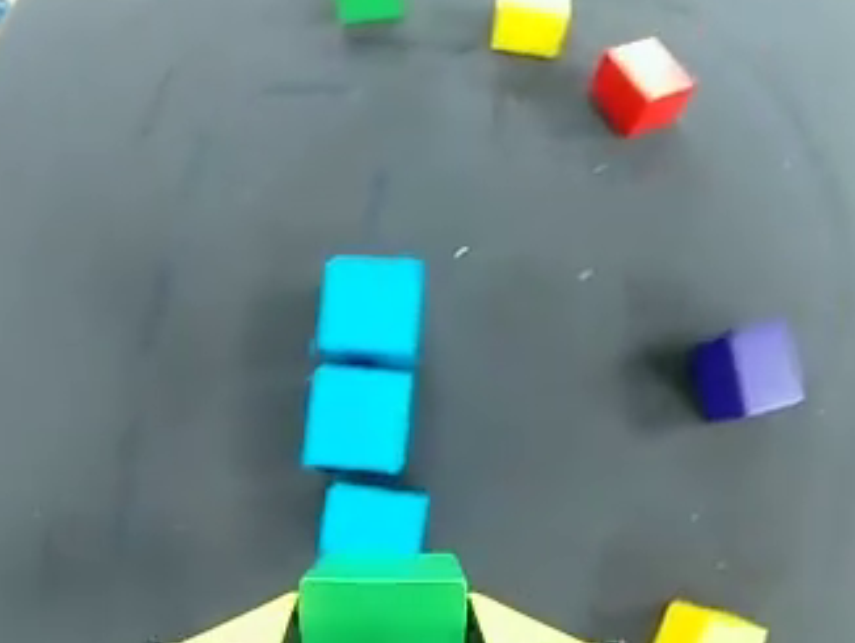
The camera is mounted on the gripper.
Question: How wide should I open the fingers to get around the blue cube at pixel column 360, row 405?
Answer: 1.2 in

